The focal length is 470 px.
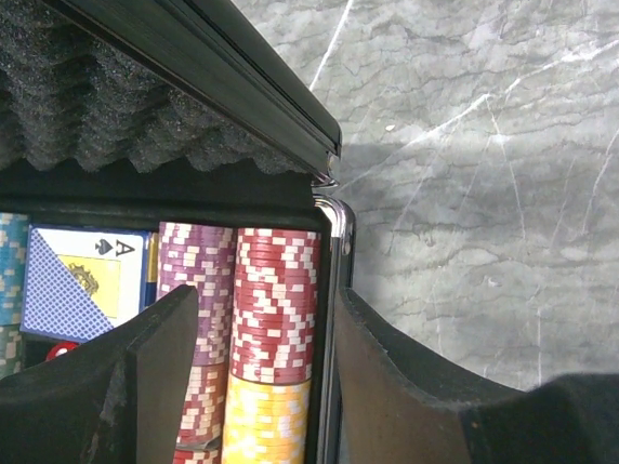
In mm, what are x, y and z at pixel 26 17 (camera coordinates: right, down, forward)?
(-54, -41, 85)

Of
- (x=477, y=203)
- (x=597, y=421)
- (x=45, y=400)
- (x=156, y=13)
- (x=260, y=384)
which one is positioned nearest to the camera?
(x=597, y=421)

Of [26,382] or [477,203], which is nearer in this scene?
[26,382]

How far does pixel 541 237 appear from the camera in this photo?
216mm

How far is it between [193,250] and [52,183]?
104mm

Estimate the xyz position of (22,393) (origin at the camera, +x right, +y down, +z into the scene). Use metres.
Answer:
(-0.040, 0.022, 0.062)

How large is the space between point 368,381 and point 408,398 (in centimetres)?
2.5

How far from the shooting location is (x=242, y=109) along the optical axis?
11.3cm

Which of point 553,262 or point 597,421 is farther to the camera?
point 553,262

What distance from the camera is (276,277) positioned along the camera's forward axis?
20.4 cm

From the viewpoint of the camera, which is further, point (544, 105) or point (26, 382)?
point (544, 105)

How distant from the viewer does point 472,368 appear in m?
0.222

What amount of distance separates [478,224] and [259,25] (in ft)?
0.530

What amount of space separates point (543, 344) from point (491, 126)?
4.01 inches

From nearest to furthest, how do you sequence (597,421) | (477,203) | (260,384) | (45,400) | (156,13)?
(597,421) → (45,400) → (156,13) → (260,384) → (477,203)

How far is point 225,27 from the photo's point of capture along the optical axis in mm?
102

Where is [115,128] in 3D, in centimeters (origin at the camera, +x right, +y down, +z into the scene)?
(-7.0, -3.7, 16.4)

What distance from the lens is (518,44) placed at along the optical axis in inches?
8.73

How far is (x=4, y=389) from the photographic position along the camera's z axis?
0.066 meters

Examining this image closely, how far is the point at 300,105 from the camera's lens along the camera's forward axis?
0.149 m

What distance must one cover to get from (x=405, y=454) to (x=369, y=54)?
0.720 ft

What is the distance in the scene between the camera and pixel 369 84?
24.3 centimetres

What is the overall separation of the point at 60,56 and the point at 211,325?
143 mm
